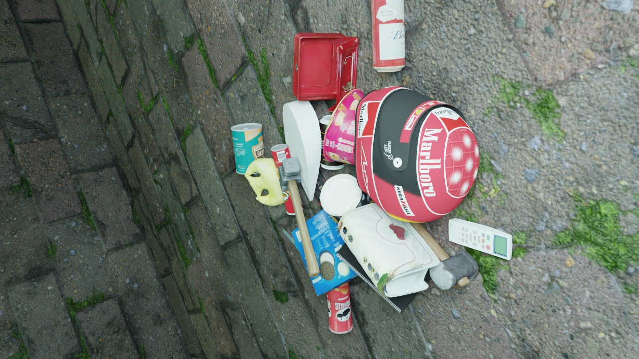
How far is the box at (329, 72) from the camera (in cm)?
108.3
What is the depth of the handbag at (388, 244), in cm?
96.7
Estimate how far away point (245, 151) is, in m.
1.427
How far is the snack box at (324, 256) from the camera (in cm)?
121.6
